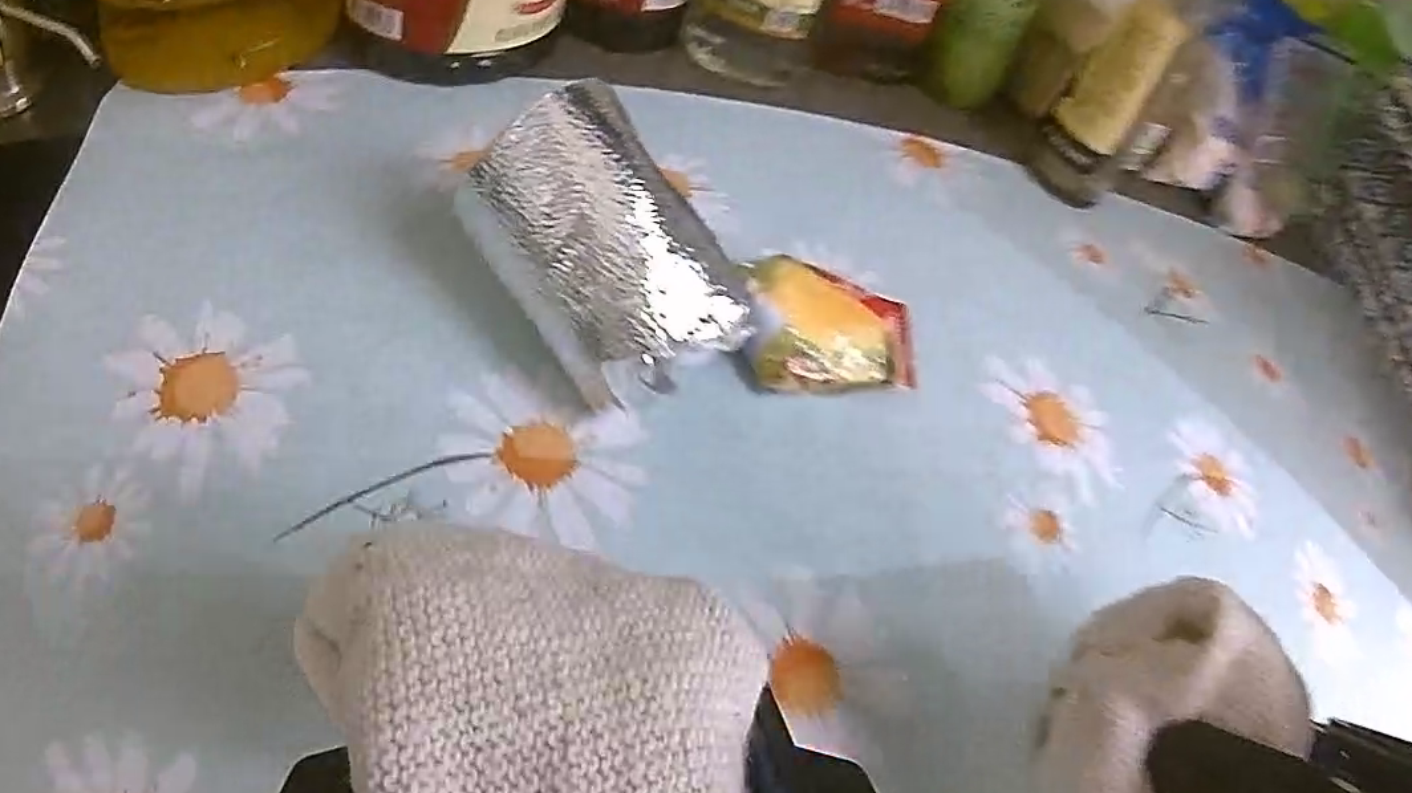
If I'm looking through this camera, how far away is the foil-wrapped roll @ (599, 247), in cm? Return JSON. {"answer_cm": 21.2}
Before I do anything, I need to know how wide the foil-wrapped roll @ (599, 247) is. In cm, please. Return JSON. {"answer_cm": 5.5}
